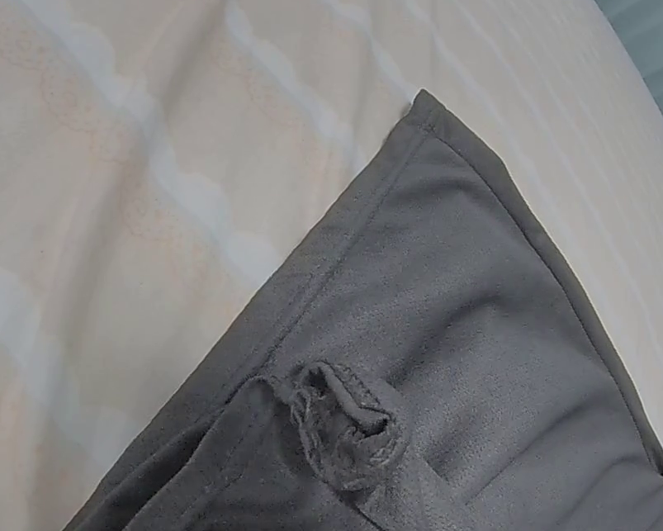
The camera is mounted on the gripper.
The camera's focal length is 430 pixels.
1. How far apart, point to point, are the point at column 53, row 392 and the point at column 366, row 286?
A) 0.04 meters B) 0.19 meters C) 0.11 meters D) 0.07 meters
C) 0.11 meters
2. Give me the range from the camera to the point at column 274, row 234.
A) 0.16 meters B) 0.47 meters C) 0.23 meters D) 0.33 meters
A) 0.16 meters
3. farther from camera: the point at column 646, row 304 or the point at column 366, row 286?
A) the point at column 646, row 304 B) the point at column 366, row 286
A) the point at column 646, row 304
